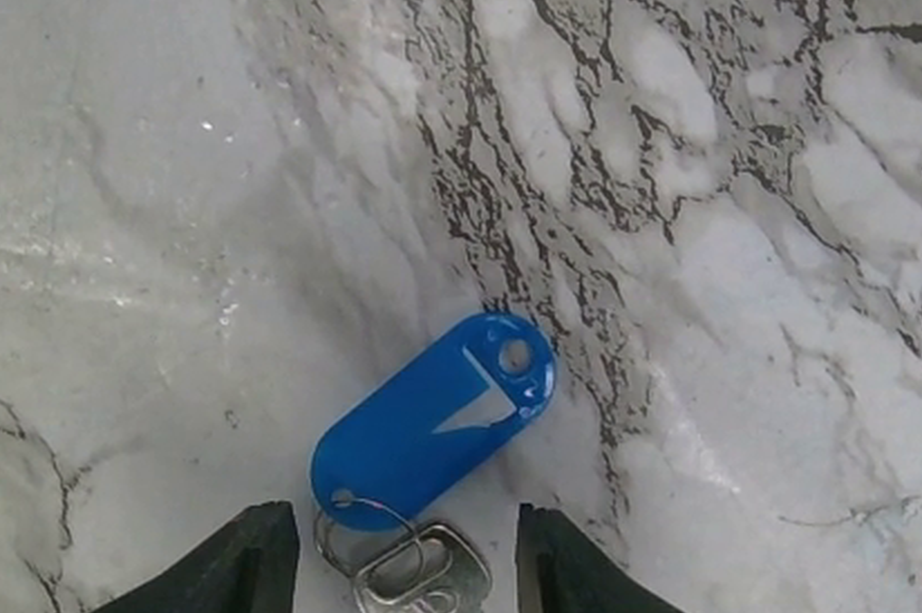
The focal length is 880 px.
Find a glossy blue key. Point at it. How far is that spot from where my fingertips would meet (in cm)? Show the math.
Where the fingertips would meet: pixel (404, 529), depth ~ 14.9 cm
Glossy blue key: pixel (477, 385), depth ~ 15.3 cm
Ahead = object depth - fingertip depth = 15.3 - 14.9 = 0.4 cm
Right of the fingertips ~ 1.3 cm
Down from the fingertips ~ -2.4 cm
Straight-line distance = sqrt(ahead**2 + right**2 + down**2) = sqrt(0.4**2 + 1.3**2 + (-2.4)**2) = 2.8 cm
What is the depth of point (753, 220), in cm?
15.0
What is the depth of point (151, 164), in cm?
14.5
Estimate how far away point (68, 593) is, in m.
0.165
